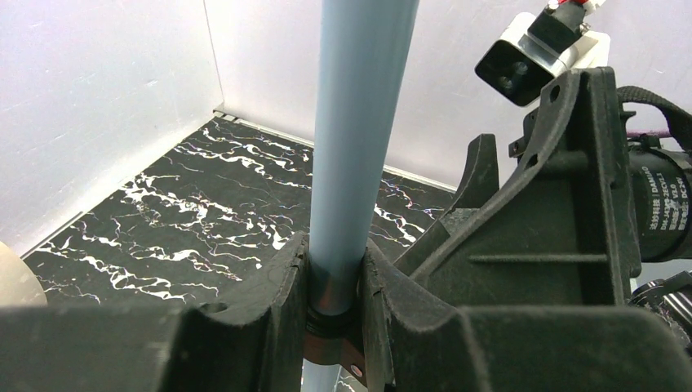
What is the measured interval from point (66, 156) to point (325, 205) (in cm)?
55.7

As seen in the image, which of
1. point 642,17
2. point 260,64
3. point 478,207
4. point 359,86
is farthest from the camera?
point 260,64

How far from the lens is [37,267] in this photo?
45.1 centimetres

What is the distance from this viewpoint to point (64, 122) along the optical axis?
48.0 cm

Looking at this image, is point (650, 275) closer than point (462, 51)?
Yes

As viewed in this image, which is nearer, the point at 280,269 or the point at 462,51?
the point at 280,269

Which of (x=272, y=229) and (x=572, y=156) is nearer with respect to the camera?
(x=572, y=156)

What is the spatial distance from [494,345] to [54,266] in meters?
0.57

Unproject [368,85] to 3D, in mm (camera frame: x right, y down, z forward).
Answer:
(6, -23, 72)

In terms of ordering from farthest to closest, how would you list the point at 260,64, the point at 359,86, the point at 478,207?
the point at 260,64 → the point at 478,207 → the point at 359,86

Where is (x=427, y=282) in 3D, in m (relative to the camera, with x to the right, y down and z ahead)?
(0.035, 0.033, 0.139)

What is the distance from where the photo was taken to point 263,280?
3.65 inches

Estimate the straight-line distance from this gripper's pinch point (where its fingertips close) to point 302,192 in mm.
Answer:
454

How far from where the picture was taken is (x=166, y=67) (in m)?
0.61

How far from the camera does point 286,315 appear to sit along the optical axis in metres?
0.08

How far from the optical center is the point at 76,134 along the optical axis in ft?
1.64

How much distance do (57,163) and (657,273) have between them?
0.75 meters

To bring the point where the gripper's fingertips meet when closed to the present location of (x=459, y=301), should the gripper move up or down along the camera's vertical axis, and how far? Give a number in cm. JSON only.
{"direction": "down", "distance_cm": 2.2}

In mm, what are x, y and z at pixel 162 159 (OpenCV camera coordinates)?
(-315, -71, 625)

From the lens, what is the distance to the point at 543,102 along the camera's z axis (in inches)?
5.97

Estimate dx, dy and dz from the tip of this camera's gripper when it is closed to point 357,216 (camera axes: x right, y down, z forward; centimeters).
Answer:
(0.7, -1.3, -5.2)

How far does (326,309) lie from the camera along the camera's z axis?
0.12 m

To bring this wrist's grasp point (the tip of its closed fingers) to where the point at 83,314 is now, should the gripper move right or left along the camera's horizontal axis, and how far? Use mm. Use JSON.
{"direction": "left", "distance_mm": 22}

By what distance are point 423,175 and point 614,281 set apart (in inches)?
23.00

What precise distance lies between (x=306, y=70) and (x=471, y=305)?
60.0cm

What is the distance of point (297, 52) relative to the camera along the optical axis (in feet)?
2.10

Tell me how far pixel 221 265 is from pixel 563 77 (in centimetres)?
44.4
